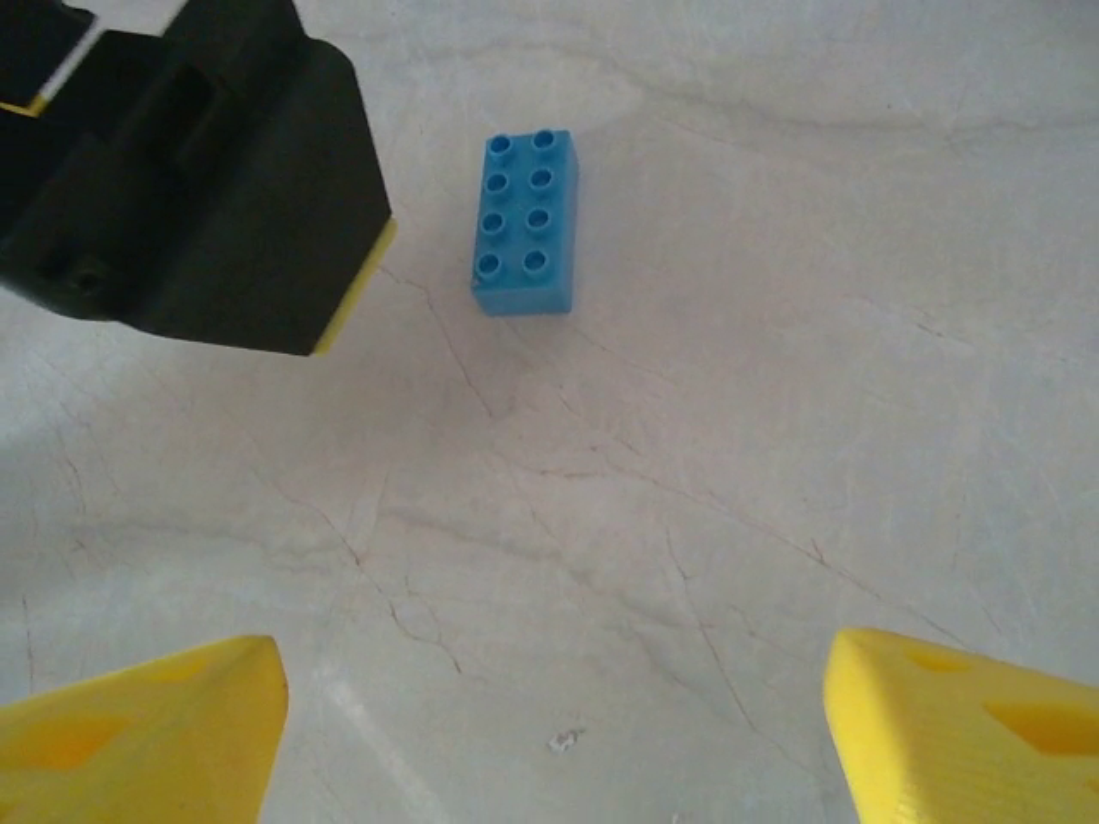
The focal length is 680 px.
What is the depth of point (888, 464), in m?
0.199
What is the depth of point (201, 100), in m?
0.104
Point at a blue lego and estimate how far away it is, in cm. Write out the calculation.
Pixel: (533, 170)
Opposite edges: (520, 314), (529, 134)
Apparent size = sqrt((529 - 520)^2 + (314 - 134)^2) = 180 px
Real size ≈ 6.7 cm
Depth = focal length * real size / apparent size = 680 * 6.7 / 180 = 25.3 cm
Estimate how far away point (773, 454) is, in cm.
20.8
